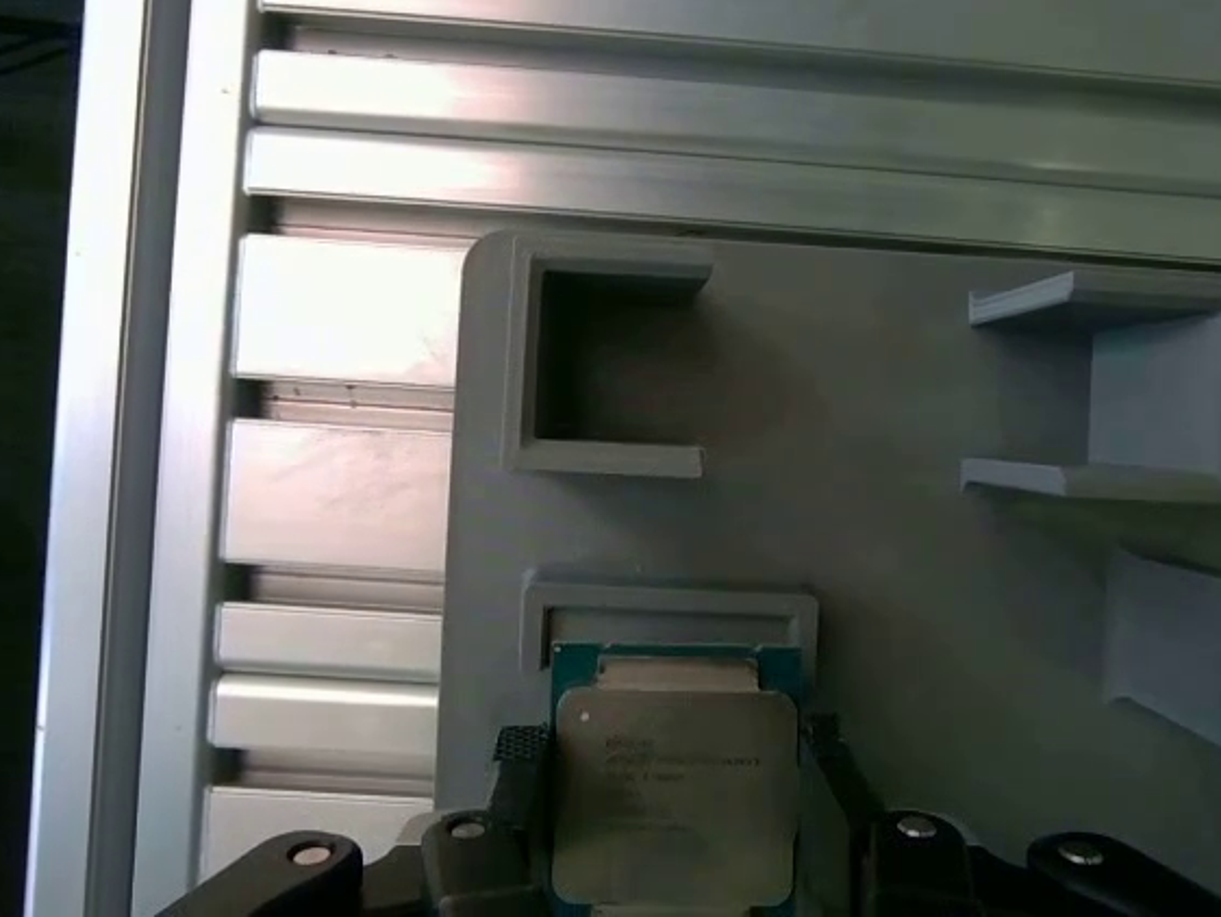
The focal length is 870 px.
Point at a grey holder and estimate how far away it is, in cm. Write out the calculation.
Location: (1167, 400)
Opposite edges: (1105, 499), (1114, 277)
Size in the image = √((1114 − 1105)² + (499 − 277)²) = 222 px
Actual size ≈ 3.8 cm
Depth = focal length × actual size ÷ size in the image = 870 × 3.8 ÷ 222 = 14.9 cm
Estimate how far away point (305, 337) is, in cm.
18.7
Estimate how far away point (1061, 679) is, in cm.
18.4
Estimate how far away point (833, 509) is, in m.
0.183
